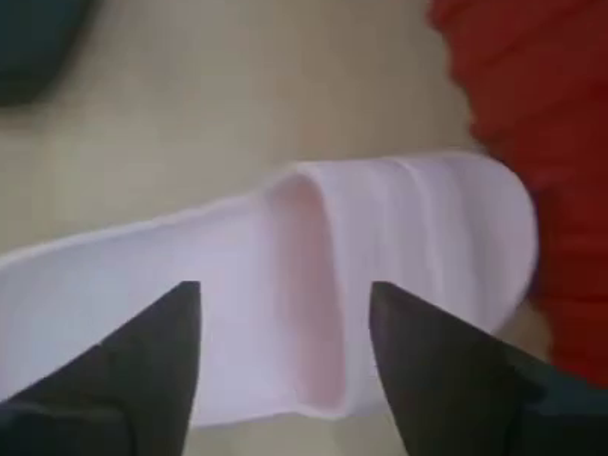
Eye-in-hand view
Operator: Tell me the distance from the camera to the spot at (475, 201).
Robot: 214 mm
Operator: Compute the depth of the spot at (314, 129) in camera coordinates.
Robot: 239 mm
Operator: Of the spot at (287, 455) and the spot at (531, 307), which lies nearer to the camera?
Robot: the spot at (287, 455)
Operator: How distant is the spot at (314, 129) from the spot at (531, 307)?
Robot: 145 mm
